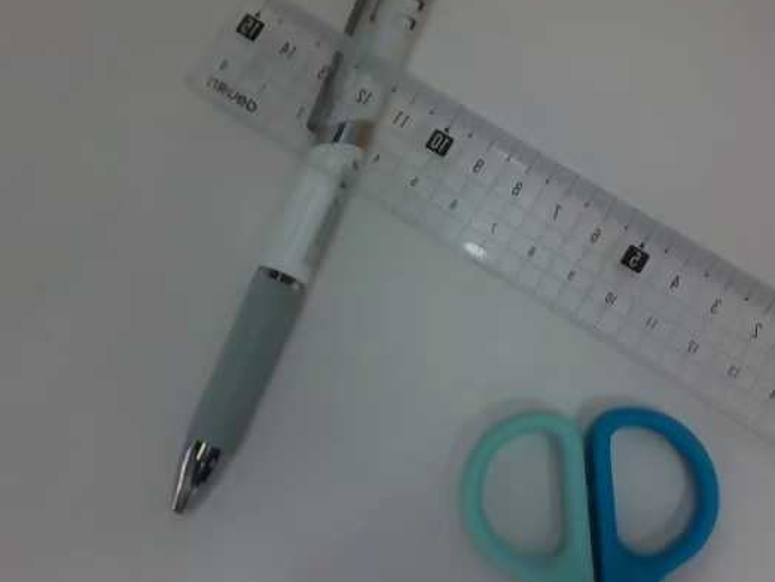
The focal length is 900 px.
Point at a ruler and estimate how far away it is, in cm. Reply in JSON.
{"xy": [513, 210], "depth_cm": 20.2}
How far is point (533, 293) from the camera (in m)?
0.199
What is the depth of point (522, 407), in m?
0.195
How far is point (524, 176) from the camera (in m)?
0.203
